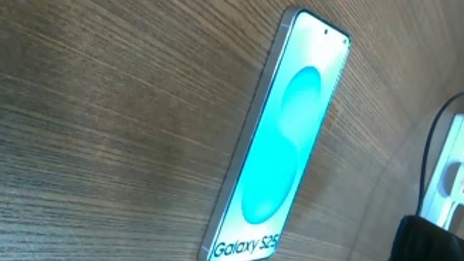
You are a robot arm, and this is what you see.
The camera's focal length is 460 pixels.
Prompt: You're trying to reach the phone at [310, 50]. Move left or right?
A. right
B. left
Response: A. right

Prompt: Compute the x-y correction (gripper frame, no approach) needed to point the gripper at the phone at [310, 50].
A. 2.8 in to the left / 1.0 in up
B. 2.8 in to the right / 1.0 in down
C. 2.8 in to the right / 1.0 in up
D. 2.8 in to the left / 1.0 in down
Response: B. 2.8 in to the right / 1.0 in down

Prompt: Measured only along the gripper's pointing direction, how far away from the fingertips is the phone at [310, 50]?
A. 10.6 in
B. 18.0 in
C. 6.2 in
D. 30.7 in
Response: C. 6.2 in

